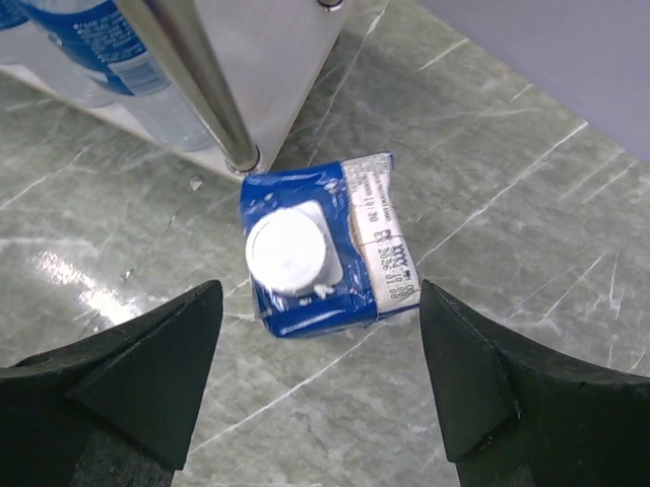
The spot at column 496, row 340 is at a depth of 90mm.
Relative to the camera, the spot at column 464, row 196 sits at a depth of 392mm.
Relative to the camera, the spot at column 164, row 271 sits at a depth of 371mm.
